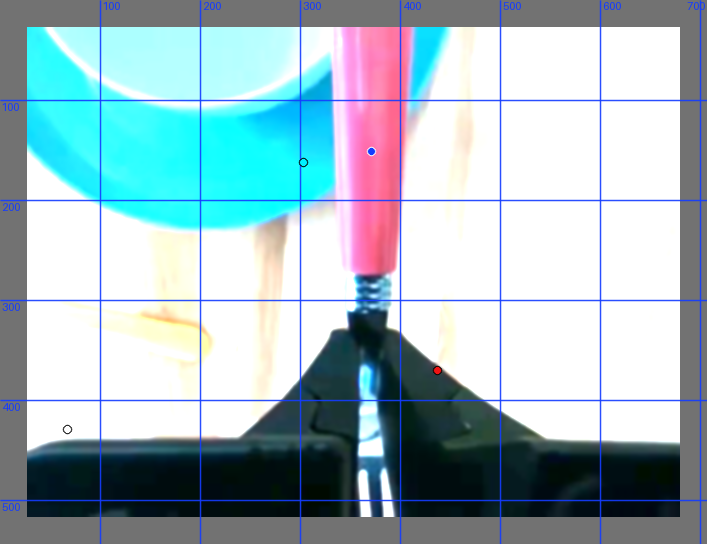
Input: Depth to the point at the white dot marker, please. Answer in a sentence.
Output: In this image, the depth of the point at the white dot marker is roughly 258 mm.
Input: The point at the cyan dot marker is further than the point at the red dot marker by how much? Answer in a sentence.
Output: In this image, the point at the cyan dot marker is behind the point at the red dot marker by roughly 146 mm.
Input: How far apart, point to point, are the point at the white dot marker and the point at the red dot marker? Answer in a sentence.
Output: The actual distance between the point at the white dot marker and the point at the red dot marker is close to 271 mm.
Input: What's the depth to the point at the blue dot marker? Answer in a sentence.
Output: By my estimate, the point at the blue dot marker is 85 mm from the camera.
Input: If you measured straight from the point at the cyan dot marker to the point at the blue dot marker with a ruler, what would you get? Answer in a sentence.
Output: The direct distance between the point at the cyan dot marker and the point at the blue dot marker works out to 149 mm.
